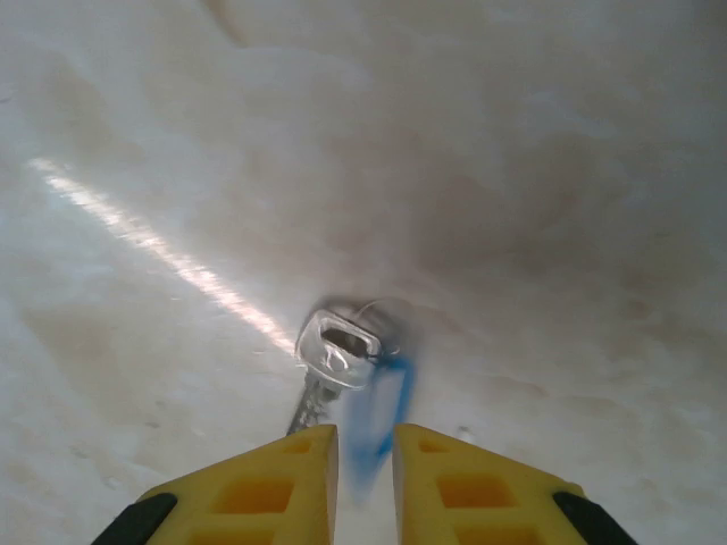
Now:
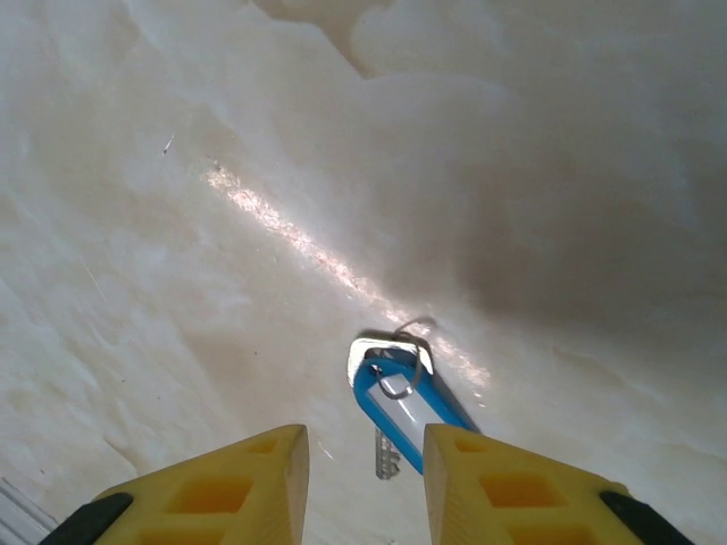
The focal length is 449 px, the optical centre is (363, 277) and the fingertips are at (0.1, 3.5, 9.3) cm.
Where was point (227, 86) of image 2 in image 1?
[86, 36]
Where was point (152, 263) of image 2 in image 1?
out of view
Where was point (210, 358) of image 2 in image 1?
[57, 338]
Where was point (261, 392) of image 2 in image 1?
[122, 371]
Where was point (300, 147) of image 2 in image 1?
[170, 108]
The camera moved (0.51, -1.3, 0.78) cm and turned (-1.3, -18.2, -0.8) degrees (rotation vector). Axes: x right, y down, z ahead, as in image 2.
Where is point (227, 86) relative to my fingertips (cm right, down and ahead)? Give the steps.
Match in image 1: (86, 36)
Lens distortion: small
Corrected for the turn = (86, 36) rotated by (1.3, 18.2, 0.8) degrees = (256, 51)
Parallax in y = 51 - 86 = -35 px
Pixels from centre = 51 - 277 = -226 px
Depth = (focal length × move down - pixels from centre × move ahead) / parallax = (449 × (-1.3) - (-226) × 0.78) / (-35) = (-583.7 - (-176.28)) / (-35) = -407.42 / (-35) = 11.6 cm
Right of the camera = (x - centre x) × depth / focal length = (227 - 363) × 11.6 / 449 = -3.5 cm
Down from the camera = (y - centre y) × depth / focal length = (86 - 277) × 11.6 / 449 = -4.9 cm
From the fingertips = (right, down, depth) - fingertips = (-3.5, -4.9, 11.6) - (0.1, 3.5, 9.3) = (-3.6, -8.4, 2.3) cm
Between the fingers? no
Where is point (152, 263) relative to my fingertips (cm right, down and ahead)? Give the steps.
Match in image 1: out of view, so can't triangulate
Depth by eye ≈ 14.5 cm
Right of the camera = (x - centre x) × depth / focal length = (152 - 363) × 14.5 / 449 = -6.8 cm
Down from the camera = (y - centre y) × depth / focal length = (263 - 277) × 14.5 / 449 = -0.5 cm
From the fingertips = (right, down, depth) - fingertips = (-6.8, -0.5, 14.5) - (0.1, 3.5, 9.3) = (-6.9, -4.0, 5.2) cm
Between the fingers? no
